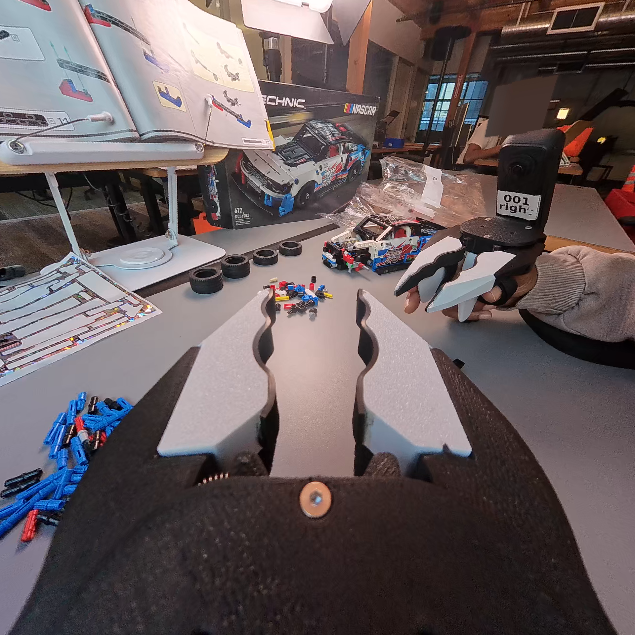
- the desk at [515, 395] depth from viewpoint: 25.1 cm
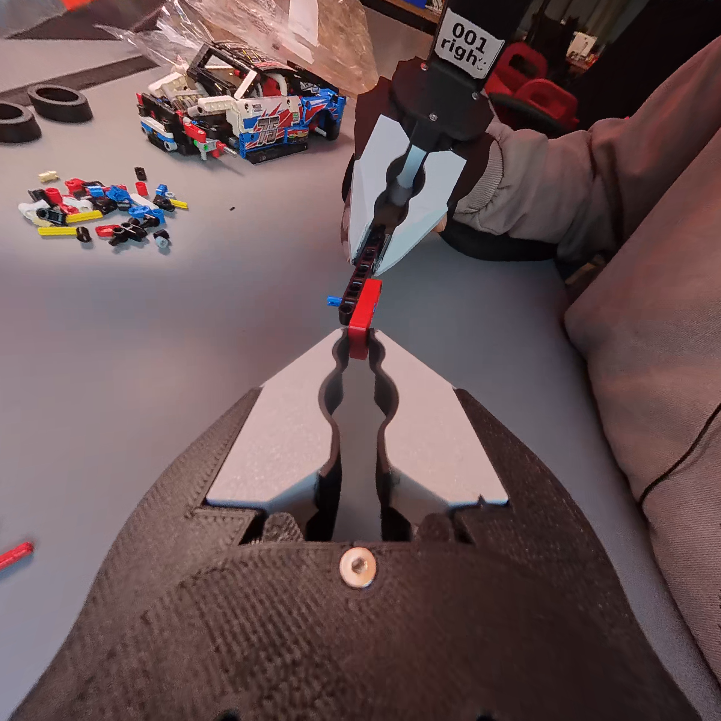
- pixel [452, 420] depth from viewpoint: 8.4 cm
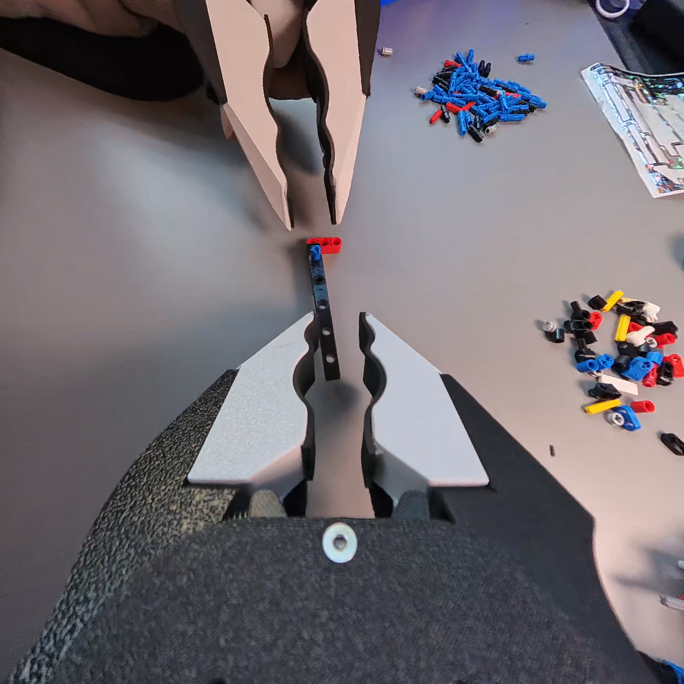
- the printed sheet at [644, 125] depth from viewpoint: 27.0 cm
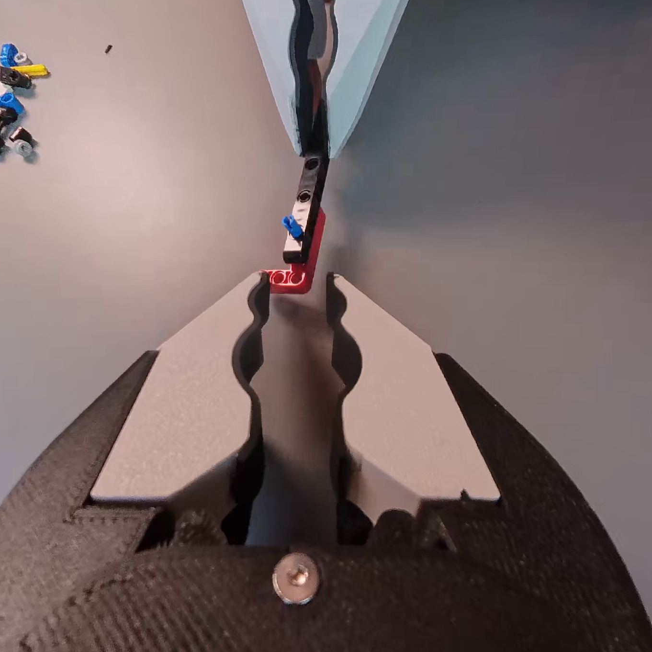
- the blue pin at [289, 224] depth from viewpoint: 14.3 cm
